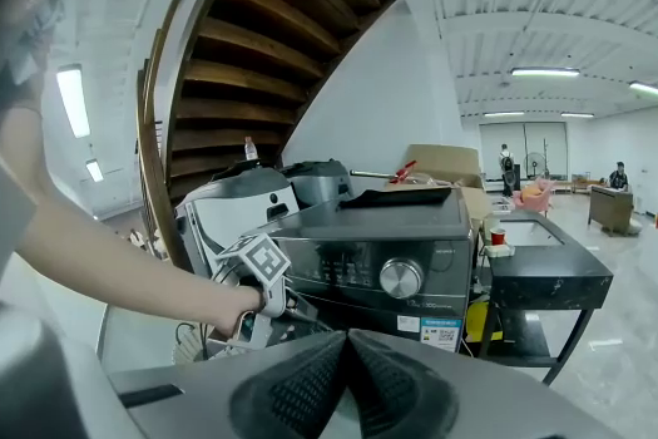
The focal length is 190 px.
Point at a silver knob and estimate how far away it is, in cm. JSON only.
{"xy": [400, 279], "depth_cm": 28.3}
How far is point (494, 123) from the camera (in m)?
4.65
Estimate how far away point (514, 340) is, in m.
0.75
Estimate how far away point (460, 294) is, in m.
0.27
